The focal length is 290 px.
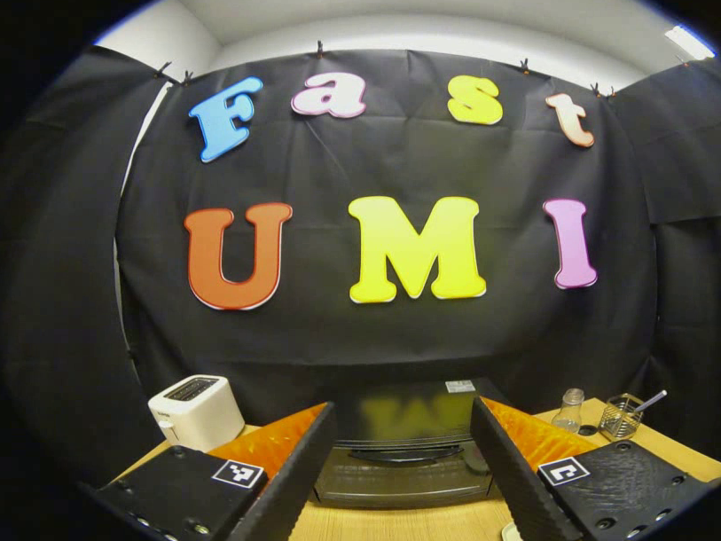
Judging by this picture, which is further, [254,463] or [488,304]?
[488,304]

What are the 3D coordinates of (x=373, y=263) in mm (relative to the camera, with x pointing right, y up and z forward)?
(32, 18, 687)

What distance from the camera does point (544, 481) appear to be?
0.159ft

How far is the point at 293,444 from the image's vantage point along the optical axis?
0.315ft

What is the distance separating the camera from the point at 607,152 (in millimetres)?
642

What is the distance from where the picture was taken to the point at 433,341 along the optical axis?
65.5 centimetres

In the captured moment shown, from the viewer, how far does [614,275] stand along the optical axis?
2.043 feet

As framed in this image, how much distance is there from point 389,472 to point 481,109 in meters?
1.060

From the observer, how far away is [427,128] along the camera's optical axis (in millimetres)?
706

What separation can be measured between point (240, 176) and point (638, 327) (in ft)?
4.523

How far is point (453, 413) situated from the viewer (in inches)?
13.02

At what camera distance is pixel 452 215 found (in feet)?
2.258

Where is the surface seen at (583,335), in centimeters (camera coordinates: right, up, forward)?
(64.2, -21.3, 61.9)

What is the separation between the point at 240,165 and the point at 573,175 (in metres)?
1.004

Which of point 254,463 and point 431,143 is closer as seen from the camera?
point 254,463

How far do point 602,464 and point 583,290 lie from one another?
32.02 inches

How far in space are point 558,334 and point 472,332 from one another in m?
0.269

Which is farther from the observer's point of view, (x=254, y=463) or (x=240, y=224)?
(x=240, y=224)

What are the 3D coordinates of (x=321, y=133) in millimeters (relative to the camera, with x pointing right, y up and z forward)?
(-126, 441, 720)

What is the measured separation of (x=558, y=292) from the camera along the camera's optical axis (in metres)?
0.638

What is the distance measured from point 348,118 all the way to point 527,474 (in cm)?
88.4
